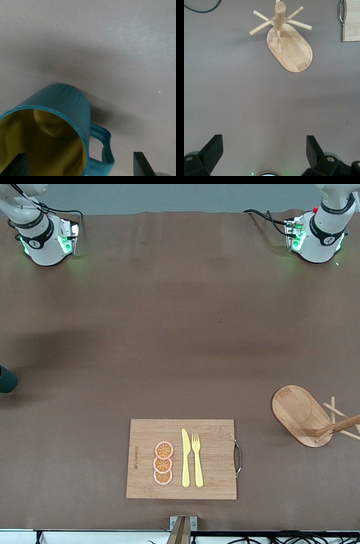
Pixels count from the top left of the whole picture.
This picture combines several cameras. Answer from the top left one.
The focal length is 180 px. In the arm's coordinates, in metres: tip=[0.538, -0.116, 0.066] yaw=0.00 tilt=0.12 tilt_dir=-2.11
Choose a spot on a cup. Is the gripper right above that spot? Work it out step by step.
Cup: at (52, 138)
Going straight down, the gripper lands at: (80, 155)
Error right in the picture ≈ -0.044 m
Error up in the picture ≈ -0.015 m (measured parallel to the ground, though from here the point appears above the landing spot)
Picture right, in the arm's axes = (cos(yaw), sin(yaw)) = (cos(0.00), sin(0.00)) = (1.000, 0.000)
Picture up, in the arm's axes = (-sin(yaw), cos(yaw)) = (0.000, 1.000)
Move = error right · picture right + error up · picture up = -0.044 · (1.000, 0.000) + (-0.015) · (0.000, 1.000) = (-0.044, -0.015) m
New position = tip + move = (0.538, -0.116) + (-0.044, -0.015) = (0.494, -0.131) m
Distance to move = √((-0.044)² + (-0.015)²) = 0.046 m
Lined up (within 0.02 m)? 0.046 ≥ 0.02, so no
